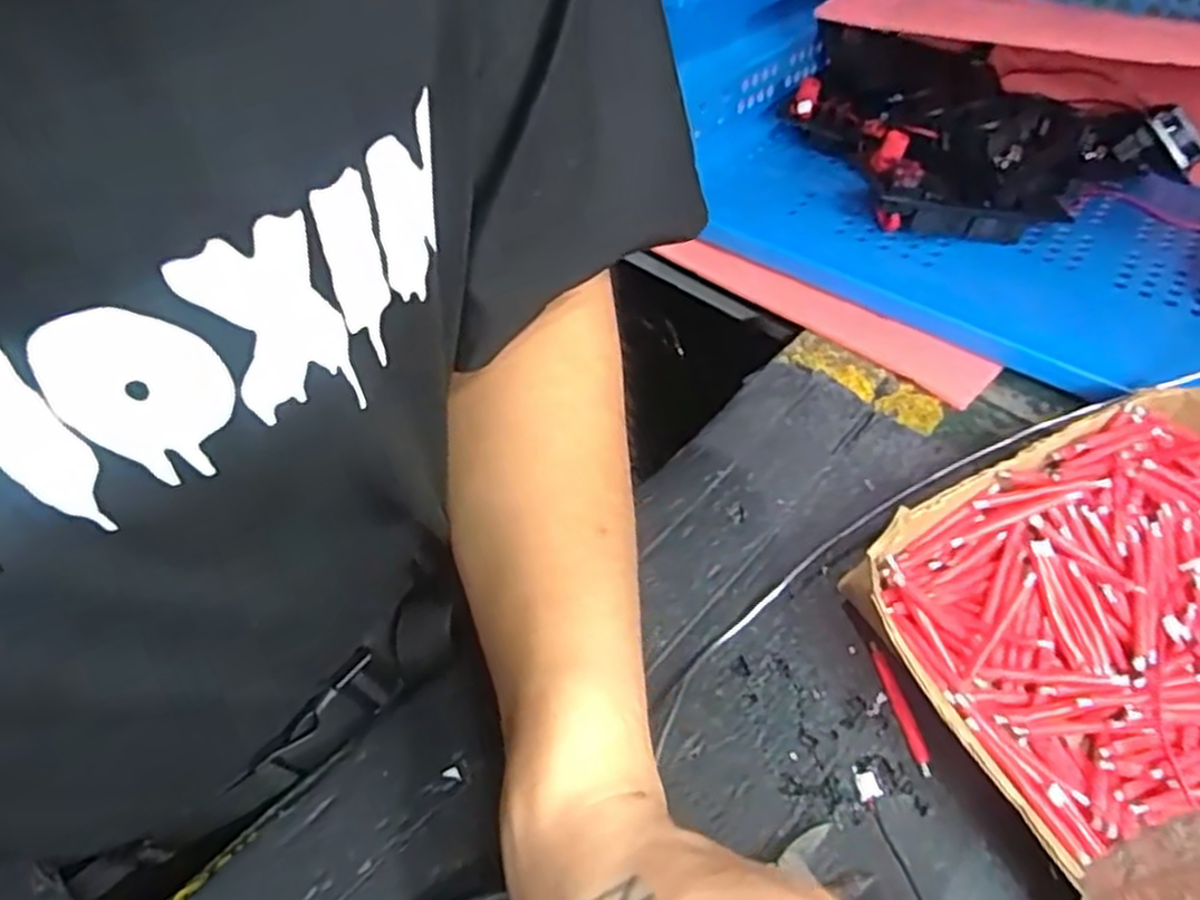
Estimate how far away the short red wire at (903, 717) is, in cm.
33.6
